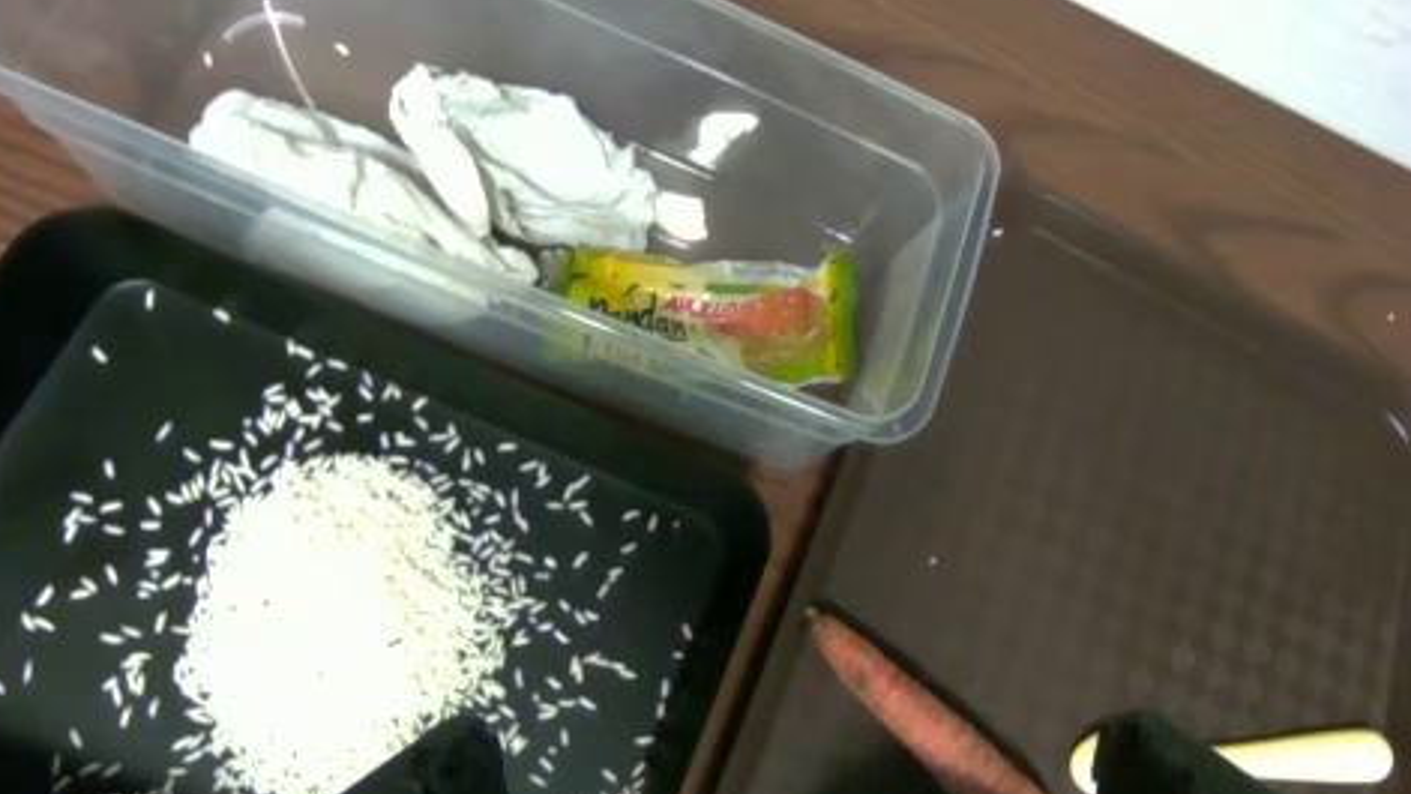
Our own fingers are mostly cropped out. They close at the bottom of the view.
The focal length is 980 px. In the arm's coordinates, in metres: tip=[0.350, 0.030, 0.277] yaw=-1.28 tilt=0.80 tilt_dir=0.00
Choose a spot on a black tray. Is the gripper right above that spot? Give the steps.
Black tray: pixel (19, 417)
Spot straight below the gripper: (570, 736)
Gap right in the image ≈ -0.196 m
Gap up in the image ≈ 0.103 m
Image right, in the arm's axes = (cos(yaw), sin(yaw)) = (cos(-1.28), sin(-1.28)) = (0.287, -0.958)
Image up, in the arm's axes = (-sin(yaw), cos(yaw)) = (0.958, 0.287)
Move = gap right × image right + gap up × image up = -0.196 × (0.287, -0.958) + 0.103 × (0.958, 0.287) = (0.042, 0.217) m
Goal = tip + move = (0.350, 0.030) + (0.042, 0.217) = (0.392, 0.247) m
Distance to move = √(0.042² + 0.217²) = 0.221 m
Lined up (within 0.02 m)? 0.221 ≥ 0.02, so no
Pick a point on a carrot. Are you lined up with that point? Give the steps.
Carrot: pixel (957, 753)
Spot straight below the gripper: (570, 736)
Gap right in the image ≈ 0.142 m
Gap up in the image ≈ -0.006 m
Image right, in the arm's axes = (cos(yaw), sin(yaw)) = (cos(-1.28), sin(-1.28)) = (0.287, -0.958)
Image up, in the arm's axes = (-sin(yaw), cos(yaw)) = (0.958, 0.287)
Move = gap right × image right + gap up × image up = 0.142 × (0.287, -0.958) + (-0.006) × (0.958, 0.287) = (0.035, -0.138) m
Goal = tip + move = (0.350, 0.030) + (0.035, -0.138) = (0.385, -0.108) m
Distance to move = √(0.035² + (-0.138)²) = 0.142 m
Lined up (within 0.02 m)? 0.142 ≥ 0.02, so no
